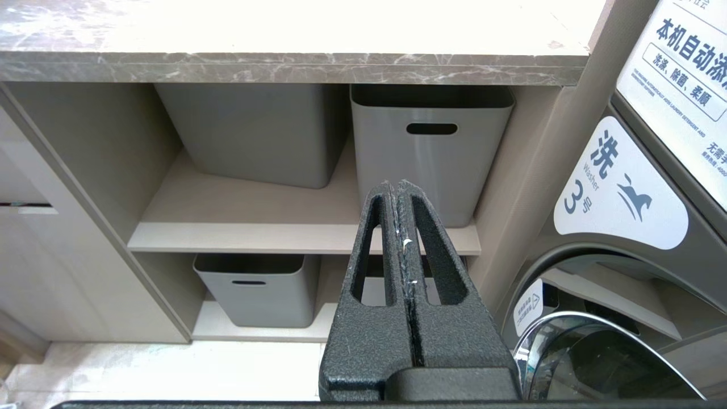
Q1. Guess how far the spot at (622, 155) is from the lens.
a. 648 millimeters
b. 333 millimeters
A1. b

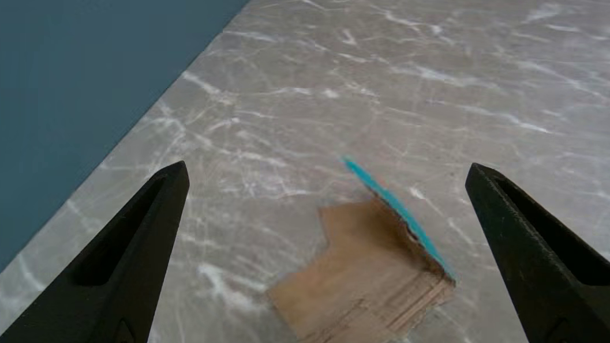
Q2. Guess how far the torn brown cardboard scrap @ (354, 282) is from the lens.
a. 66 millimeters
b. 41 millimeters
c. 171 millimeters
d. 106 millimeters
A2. c

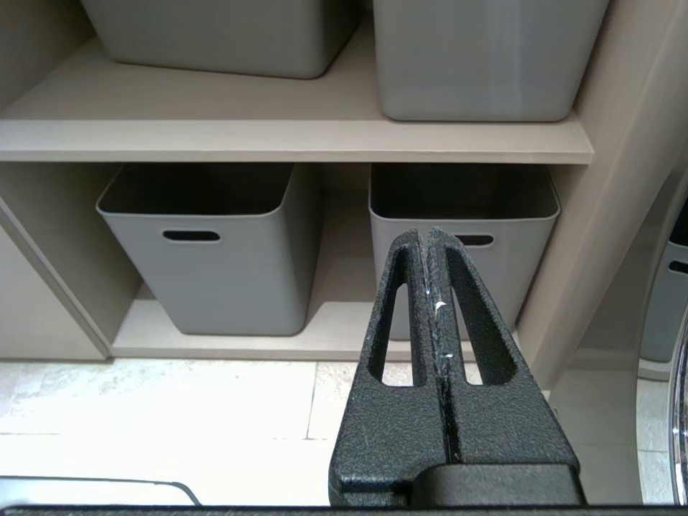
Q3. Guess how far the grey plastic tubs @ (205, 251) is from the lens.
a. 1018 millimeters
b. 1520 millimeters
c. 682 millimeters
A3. c

